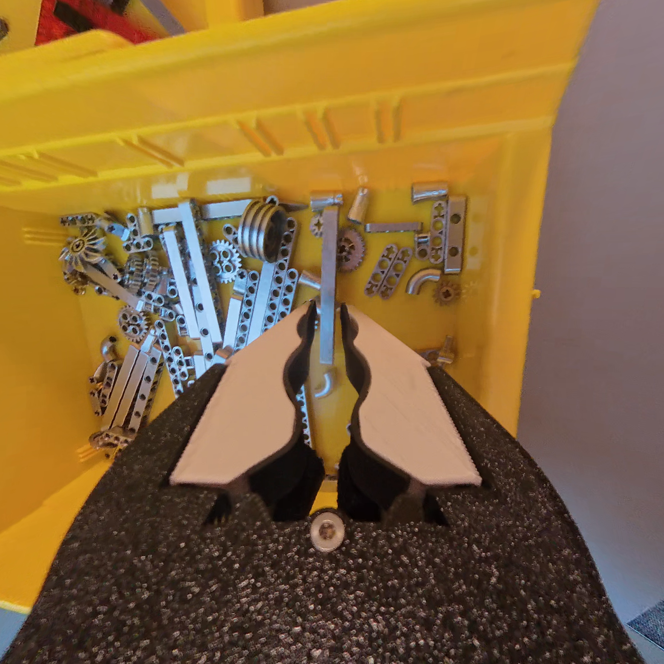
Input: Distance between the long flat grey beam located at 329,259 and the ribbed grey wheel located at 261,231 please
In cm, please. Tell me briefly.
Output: 3.7 cm
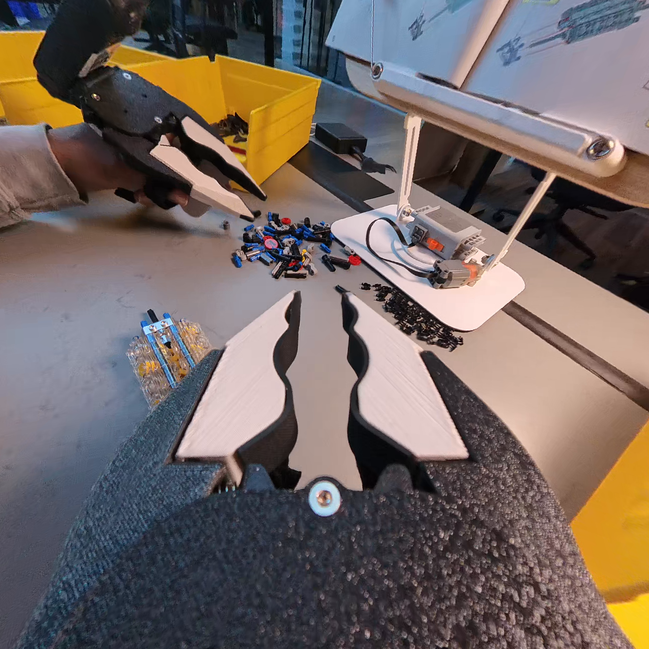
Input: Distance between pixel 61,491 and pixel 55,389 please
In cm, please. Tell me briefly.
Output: 7.2 cm
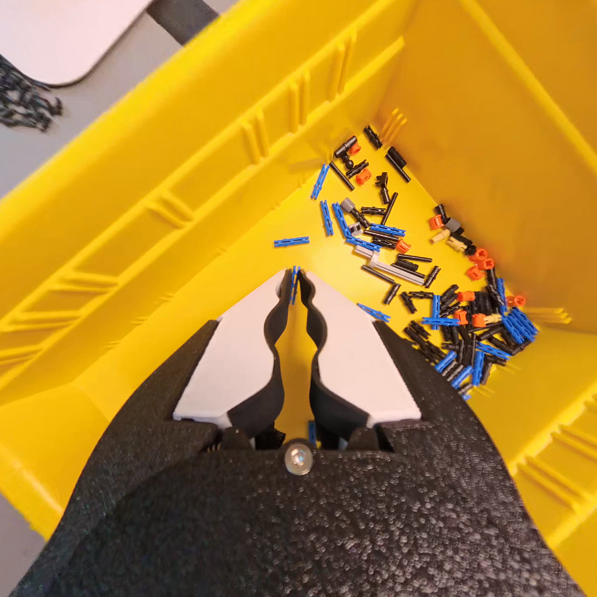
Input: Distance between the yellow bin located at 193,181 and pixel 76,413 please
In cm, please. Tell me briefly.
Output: 15.9 cm
